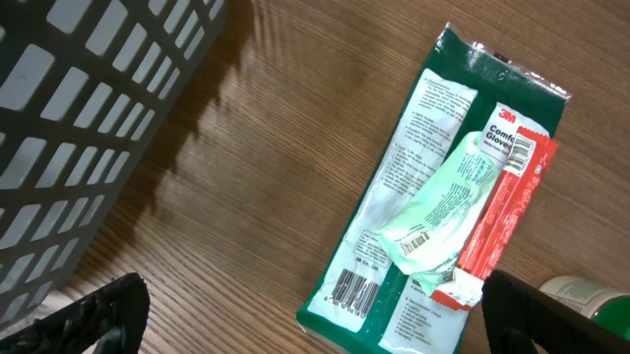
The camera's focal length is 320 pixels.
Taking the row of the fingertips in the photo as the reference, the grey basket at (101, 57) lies above it.
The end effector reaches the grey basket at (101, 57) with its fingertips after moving 11.4 cm left, 5.6 cm up and 10.8 cm forward.
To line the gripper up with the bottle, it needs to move 21.2 cm right.
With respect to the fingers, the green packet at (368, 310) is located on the right.
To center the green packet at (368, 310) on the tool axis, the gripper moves 4.4 cm right and 14.7 cm down.
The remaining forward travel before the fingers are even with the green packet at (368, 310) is 12.2 cm.
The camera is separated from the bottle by 23.4 cm.
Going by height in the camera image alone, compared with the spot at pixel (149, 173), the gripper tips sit lower.
